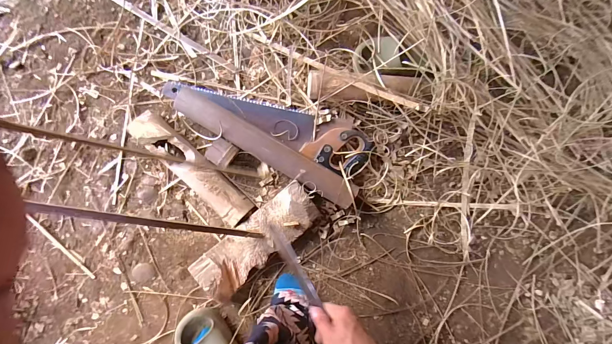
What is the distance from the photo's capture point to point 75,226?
0.645 m

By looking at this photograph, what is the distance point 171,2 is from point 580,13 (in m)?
1.038

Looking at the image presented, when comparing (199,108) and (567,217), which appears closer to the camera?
(199,108)

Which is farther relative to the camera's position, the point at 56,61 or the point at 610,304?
the point at 610,304

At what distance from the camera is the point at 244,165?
697 millimetres

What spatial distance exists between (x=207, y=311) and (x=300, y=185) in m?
0.340

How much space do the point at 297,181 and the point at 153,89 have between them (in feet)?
1.332

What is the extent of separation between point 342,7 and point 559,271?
87.5cm

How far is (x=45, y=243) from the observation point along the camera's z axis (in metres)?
0.625

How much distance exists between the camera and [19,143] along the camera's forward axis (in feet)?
2.126

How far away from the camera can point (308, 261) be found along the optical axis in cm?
68.9

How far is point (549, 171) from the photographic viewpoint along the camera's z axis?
27.63 inches

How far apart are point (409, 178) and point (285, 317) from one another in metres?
0.435

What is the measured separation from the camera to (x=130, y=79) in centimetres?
68.8

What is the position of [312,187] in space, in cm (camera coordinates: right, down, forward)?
(1.5, 3.4, 66.1)

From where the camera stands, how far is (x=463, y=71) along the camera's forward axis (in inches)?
26.94

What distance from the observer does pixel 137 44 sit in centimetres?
69.7

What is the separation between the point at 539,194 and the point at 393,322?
0.478 m

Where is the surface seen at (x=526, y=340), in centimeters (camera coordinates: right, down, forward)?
(53.7, 41.2, 71.9)

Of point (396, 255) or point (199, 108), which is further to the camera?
point (396, 255)

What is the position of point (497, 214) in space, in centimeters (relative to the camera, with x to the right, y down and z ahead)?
(48.0, 10.7, 74.0)
